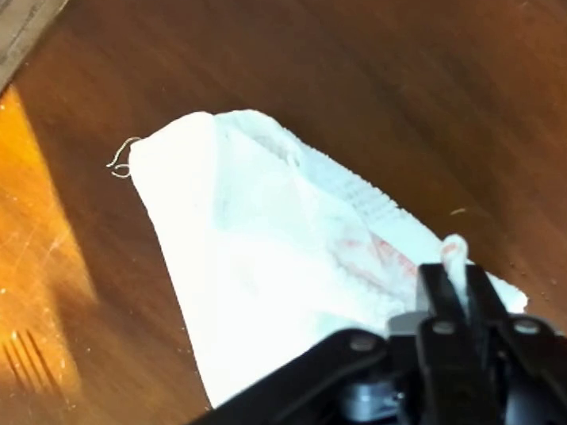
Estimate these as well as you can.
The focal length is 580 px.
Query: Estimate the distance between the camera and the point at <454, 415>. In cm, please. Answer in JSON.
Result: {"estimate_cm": 8.8}
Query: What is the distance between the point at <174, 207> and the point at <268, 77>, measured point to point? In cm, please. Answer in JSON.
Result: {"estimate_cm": 7.4}
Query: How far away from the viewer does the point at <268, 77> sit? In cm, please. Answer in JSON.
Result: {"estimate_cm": 27.1}
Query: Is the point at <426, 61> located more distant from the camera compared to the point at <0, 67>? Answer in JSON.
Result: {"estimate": false}
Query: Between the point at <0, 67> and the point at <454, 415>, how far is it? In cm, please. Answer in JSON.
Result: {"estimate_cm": 122.8}
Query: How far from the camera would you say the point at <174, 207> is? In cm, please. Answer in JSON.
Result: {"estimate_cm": 27.9}
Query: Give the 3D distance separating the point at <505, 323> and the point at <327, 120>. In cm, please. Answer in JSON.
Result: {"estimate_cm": 16.0}
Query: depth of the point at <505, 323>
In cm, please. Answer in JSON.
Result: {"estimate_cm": 12.4}
